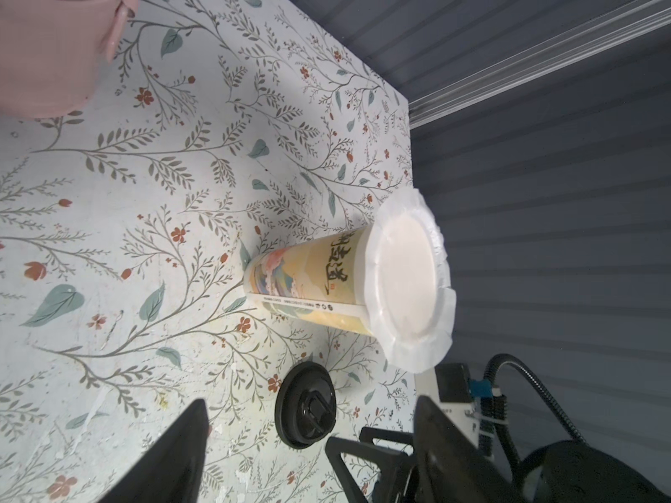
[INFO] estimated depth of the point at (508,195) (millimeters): 553
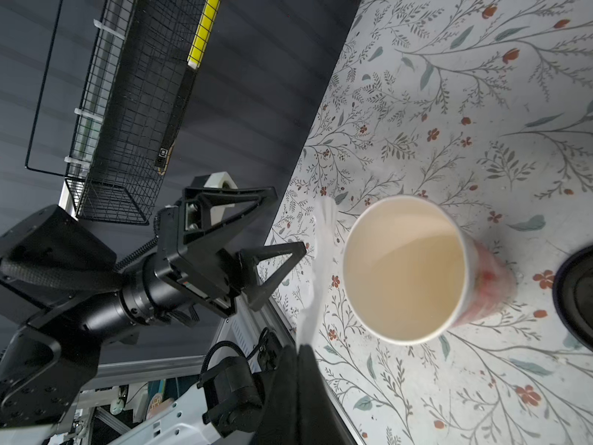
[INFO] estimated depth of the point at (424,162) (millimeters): 338
